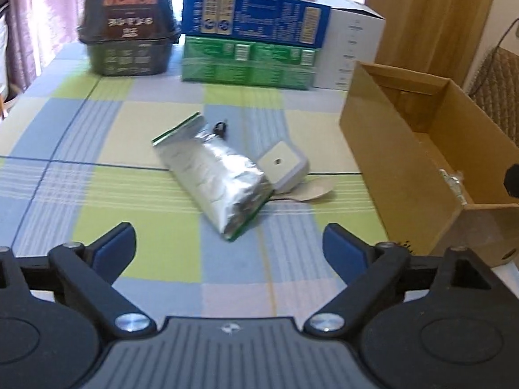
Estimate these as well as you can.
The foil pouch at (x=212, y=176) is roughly 0.078 m across.
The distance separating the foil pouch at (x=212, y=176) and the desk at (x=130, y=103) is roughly 0.256 m.
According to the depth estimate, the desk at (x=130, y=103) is 0.553 m from the camera.
